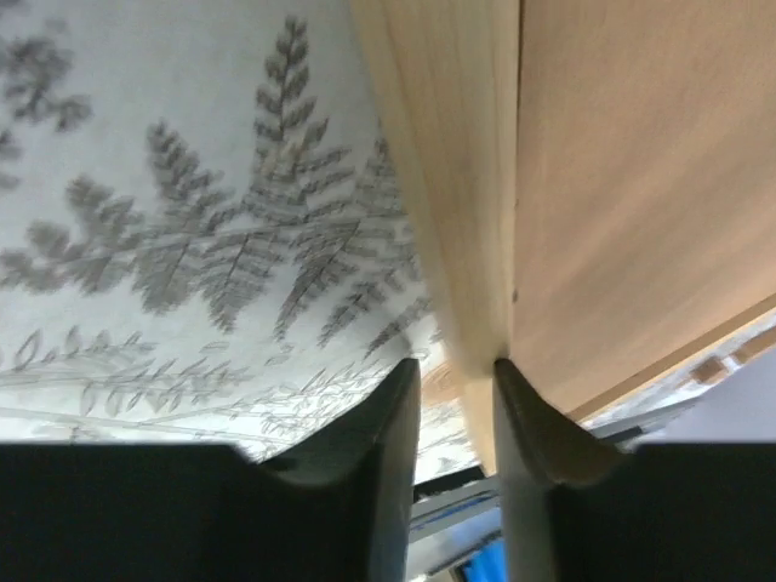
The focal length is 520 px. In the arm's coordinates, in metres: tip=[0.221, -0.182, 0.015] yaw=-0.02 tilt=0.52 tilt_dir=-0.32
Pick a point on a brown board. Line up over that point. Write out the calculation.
Brown board: pixel (746, 130)
Where the gripper would land: (451, 353)
Offset right in the picture ≈ 0.086 m
Offset up in the picture ≈ 0.047 m
Picture right, in the arm's axes = (cos(yaw), sin(yaw)) = (cos(-0.02), sin(-0.02)) = (1.000, -0.020)
Picture up, in the arm's axes = (-sin(yaw), cos(yaw)) = (0.020, 1.000)
Move = offset right * picture right + offset up * picture up = 0.086 * (1.000, -0.020) + 0.047 * (0.020, 1.000) = (0.087, 0.045) m
New position = tip + move = (0.221, -0.182) + (0.087, 0.045) = (0.308, -0.137) m
Distance to move = sqrt(0.087^2 + 0.045^2) = 0.098 m
Lined up before moving (within 0.02 m)? 0.098 >= 0.02, so no
